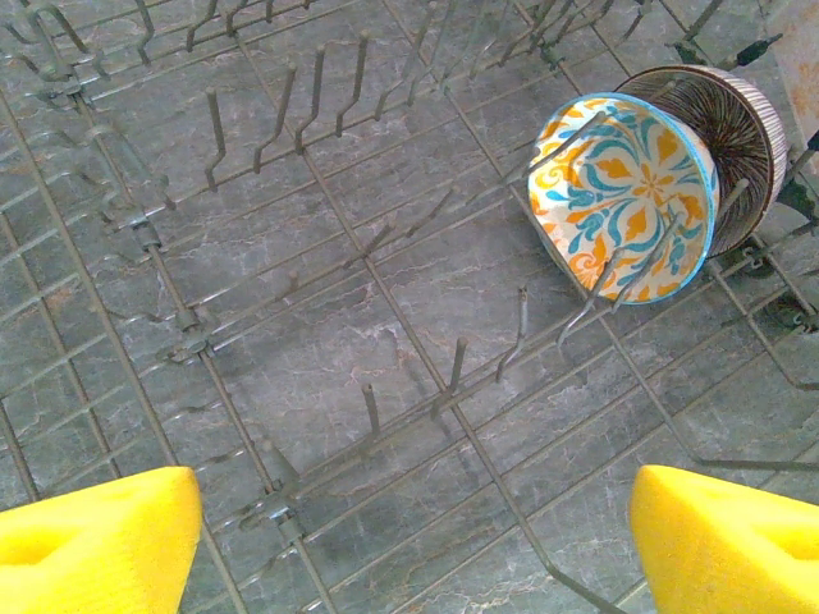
> gripper to the dish rack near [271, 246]: go left or go right?
Should be left.
> How far should you strafe to line up with the bowl near [637, 172]? I need it in centimeters.
13.7 centimetres to the right, approximately.
> tcp to the bowl near [637, 172] along the approach axis, how far
I need it in centimeters.
About 24.2 centimetres.
> how far ahead of the gripper tips is the dish rack along its axis
I need it in centimeters.
25.3 centimetres in the pointing direction.
> Quick one: in the hand's frame, is the bowl near [637, 172] up or down from the tool line, and how far? I need it in centimeters.
Just 1.1 centimetres up.
